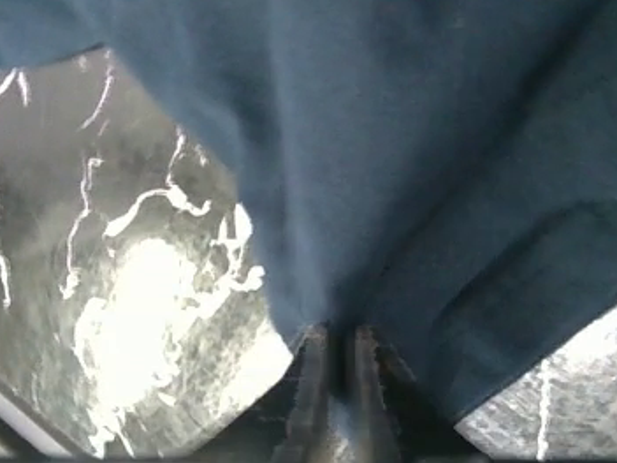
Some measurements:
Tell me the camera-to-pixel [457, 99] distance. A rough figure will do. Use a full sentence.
The distance between the lens and pixel [457, 99] is 138 millimetres.
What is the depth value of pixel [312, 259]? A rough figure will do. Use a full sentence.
The distance between the lens and pixel [312, 259] is 152 millimetres.
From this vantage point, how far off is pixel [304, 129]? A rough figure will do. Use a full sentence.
Seen from the camera, pixel [304, 129] lies at a depth of 146 millimetres.
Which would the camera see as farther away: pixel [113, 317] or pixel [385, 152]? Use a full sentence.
From the camera's viewpoint, the farther of pixel [113, 317] and pixel [385, 152] is pixel [113, 317].
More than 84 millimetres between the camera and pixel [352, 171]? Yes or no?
yes
